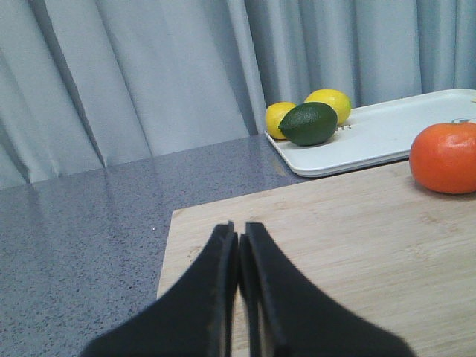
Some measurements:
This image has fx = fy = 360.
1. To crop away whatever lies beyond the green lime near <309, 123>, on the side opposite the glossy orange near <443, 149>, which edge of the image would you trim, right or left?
left
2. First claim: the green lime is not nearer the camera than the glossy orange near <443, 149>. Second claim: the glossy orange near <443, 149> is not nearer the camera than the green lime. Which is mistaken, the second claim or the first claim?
the second claim
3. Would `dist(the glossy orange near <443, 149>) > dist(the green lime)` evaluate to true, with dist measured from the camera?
no
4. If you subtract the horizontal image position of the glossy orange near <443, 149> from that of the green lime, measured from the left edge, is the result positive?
no
